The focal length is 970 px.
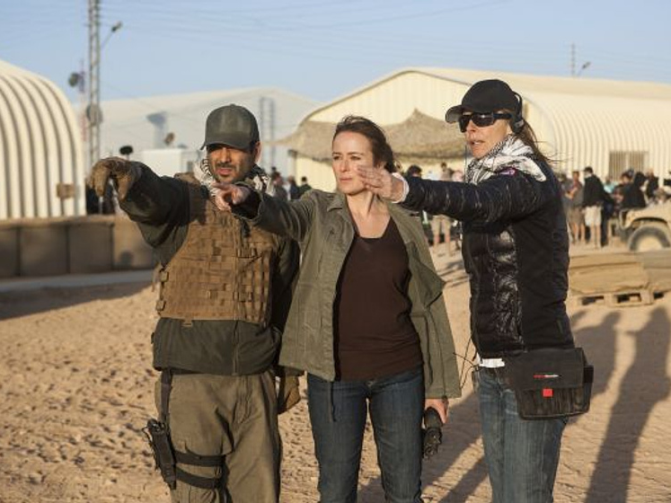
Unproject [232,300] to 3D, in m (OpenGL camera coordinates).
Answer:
(-0.38, -0.18, -3.61)

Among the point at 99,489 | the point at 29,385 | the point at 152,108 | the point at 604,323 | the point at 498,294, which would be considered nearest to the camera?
the point at 498,294

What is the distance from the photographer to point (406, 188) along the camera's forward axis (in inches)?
103

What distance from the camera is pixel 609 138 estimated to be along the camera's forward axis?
31758 mm

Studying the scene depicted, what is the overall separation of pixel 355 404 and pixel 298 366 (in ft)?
0.81

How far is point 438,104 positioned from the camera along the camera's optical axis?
1257 inches

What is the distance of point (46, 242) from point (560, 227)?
1611 centimetres

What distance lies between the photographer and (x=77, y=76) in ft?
133

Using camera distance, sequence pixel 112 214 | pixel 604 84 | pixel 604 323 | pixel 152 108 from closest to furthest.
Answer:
1. pixel 604 323
2. pixel 112 214
3. pixel 604 84
4. pixel 152 108

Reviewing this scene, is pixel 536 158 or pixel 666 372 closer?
pixel 536 158

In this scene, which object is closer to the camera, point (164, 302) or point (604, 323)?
point (164, 302)

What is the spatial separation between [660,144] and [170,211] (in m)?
31.8

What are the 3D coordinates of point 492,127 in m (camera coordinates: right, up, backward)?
(0.53, 0.41, -3.25)

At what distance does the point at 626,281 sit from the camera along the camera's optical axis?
42.4 ft

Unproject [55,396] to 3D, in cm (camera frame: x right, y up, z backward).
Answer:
(-240, -124, -837)

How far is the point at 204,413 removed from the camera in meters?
3.58

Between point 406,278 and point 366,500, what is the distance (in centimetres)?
242

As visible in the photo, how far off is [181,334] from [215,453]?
46cm

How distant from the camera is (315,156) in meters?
32.9

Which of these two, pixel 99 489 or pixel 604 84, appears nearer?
pixel 99 489

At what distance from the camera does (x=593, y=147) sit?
31.0 metres

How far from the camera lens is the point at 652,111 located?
3431 cm

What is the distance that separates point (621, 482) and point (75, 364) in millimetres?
5859
